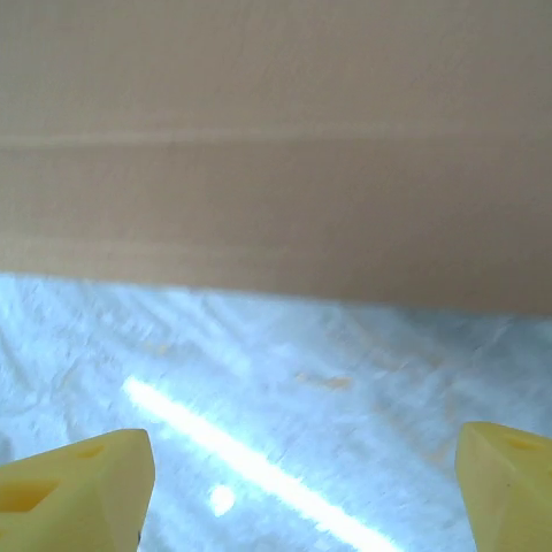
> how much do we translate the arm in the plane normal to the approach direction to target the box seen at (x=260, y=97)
1.3 cm to the left and 6.3 cm up.
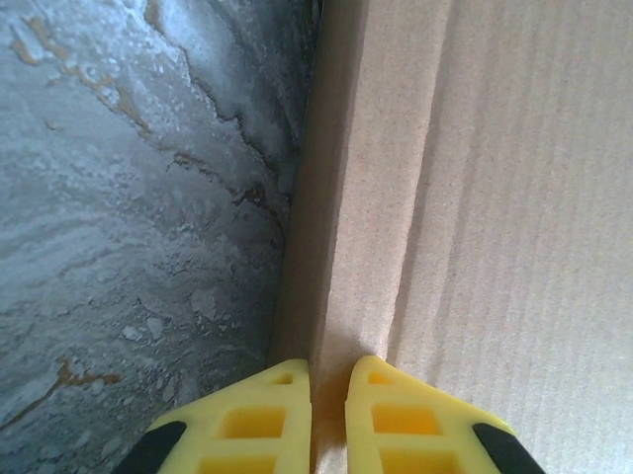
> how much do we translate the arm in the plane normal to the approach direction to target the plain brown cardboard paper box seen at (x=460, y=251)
3.8 cm to the right and 2.1 cm up.
